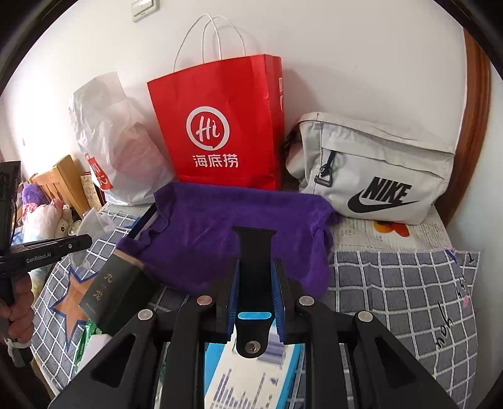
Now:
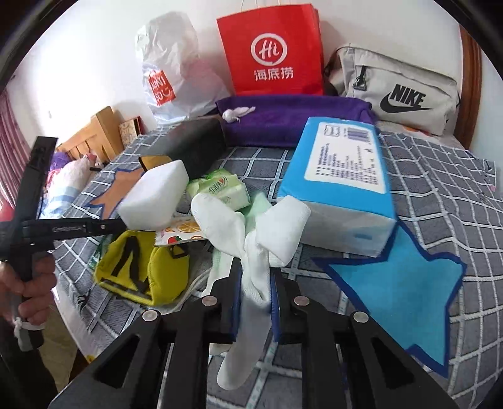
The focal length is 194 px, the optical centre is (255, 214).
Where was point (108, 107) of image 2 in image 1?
[69, 156]
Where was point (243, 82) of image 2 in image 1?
[183, 167]
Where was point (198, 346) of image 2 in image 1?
on the gripper
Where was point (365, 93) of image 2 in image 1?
[330, 189]
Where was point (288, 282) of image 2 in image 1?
on the gripper
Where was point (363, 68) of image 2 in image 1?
[332, 153]
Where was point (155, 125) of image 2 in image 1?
hidden
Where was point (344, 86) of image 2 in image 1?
[304, 174]
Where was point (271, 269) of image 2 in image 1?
out of view
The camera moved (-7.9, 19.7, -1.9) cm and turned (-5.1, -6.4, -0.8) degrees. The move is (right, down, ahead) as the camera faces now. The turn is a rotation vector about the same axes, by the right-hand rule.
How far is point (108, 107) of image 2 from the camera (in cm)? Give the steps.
In image 1: (69, 156)
Lens distortion: too large to triangulate
Depth by eye: about 64.5 cm
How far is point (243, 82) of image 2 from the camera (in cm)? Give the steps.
In image 1: (183, 167)
Lens distortion: too large to triangulate
Depth by eye: about 41.3 cm
